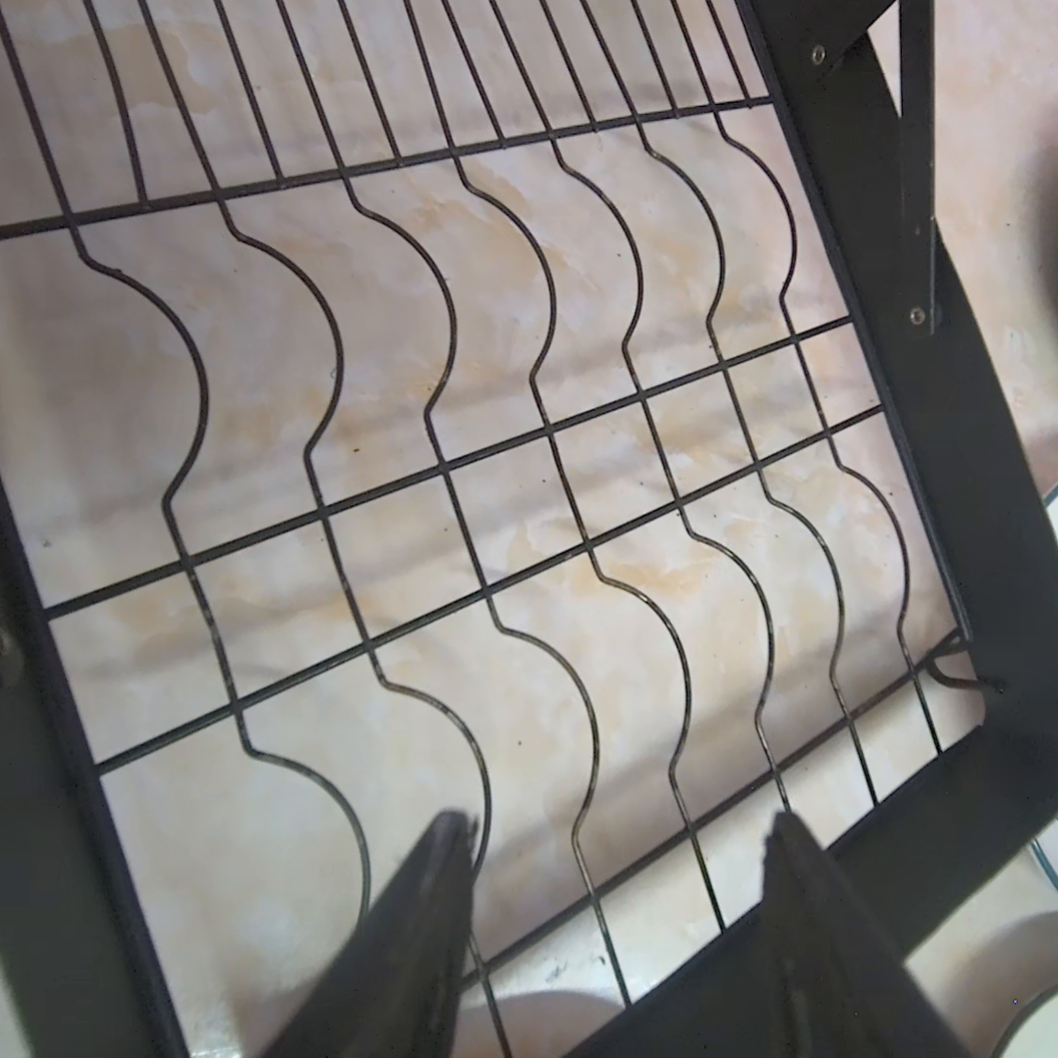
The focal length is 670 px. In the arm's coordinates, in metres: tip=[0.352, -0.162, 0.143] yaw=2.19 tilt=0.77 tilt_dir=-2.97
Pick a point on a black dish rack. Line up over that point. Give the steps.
Black dish rack: at (1001, 579)
Spot straight below the gripper: (460, 721)
Offset right in the image: about 0.191 m
Offset up in the image: about 0.043 m
Image right, in the arm's axes = (cos(yaw), sin(yaw)) = (cos(2.19), sin(2.19)) = (-0.580, 0.814)
Image up, in the arm's axes = (-sin(yaw), cos(yaw)) = (-0.814, -0.580)
Move = offset right * image right + offset up * image up = 0.191 * (-0.580, 0.814) + 0.043 * (-0.814, -0.580) = (-0.146, 0.131) m
Target = tip + move = (0.352, -0.162) + (-0.146, 0.131) = (0.206, -0.031) m
Distance to move = sqrt((-0.146)^2 + 0.131^2) = 0.196 m
Lined up before moving (within 0.02 m)? 0.196 >= 0.02, so no
